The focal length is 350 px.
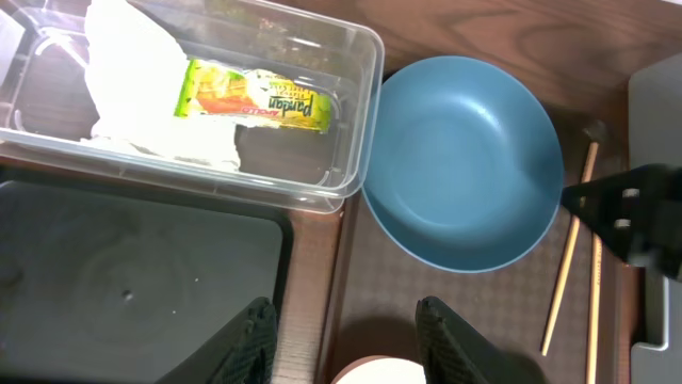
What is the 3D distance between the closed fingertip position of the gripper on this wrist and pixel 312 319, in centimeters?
24.2

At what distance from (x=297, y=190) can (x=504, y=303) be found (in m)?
0.252

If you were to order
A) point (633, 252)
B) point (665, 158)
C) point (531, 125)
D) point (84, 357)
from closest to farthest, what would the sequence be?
point (633, 252), point (84, 357), point (531, 125), point (665, 158)

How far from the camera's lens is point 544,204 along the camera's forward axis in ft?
1.086

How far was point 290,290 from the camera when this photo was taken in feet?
1.056

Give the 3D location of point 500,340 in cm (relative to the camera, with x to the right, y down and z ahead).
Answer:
(15.7, 14.8, 34.4)

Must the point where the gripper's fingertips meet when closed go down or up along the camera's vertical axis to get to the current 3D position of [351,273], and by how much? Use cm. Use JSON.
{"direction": "down", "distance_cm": 4.3}

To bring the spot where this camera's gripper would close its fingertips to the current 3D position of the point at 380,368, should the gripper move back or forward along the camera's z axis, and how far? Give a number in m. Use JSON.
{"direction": "forward", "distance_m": 0.190}

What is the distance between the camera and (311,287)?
0.325 metres

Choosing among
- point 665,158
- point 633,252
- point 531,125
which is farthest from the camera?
point 665,158

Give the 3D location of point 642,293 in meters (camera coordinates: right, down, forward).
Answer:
(0.327, 0.110, 0.375)

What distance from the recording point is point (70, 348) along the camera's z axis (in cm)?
28.8

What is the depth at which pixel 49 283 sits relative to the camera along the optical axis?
293 millimetres

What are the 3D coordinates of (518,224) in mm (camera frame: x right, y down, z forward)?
(172, 31, 339)

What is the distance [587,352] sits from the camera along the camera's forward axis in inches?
13.94

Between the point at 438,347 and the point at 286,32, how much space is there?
299 mm

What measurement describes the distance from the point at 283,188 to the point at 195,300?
5.93 inches

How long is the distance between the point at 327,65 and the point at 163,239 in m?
0.227

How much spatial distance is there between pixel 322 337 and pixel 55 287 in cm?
23.4

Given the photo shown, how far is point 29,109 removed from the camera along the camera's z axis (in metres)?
0.311

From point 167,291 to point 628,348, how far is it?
0.468m

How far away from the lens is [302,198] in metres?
0.331

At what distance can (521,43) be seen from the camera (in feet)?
1.344

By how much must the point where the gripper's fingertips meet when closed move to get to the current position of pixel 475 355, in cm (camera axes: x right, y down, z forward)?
(2.6, -0.3, -3.1)

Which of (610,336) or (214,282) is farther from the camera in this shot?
(610,336)

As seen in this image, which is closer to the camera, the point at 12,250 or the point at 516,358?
the point at 12,250

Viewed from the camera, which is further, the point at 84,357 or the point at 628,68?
the point at 628,68
